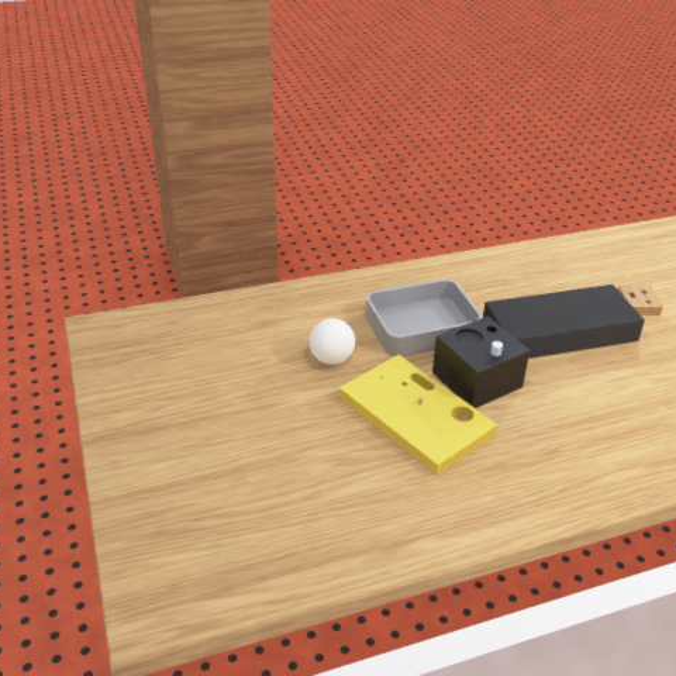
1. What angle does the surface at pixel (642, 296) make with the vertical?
89 degrees
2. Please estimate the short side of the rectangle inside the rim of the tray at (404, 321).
0.114 m
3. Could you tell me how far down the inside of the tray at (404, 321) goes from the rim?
0.034 m
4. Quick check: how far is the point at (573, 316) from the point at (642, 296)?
0.169 m
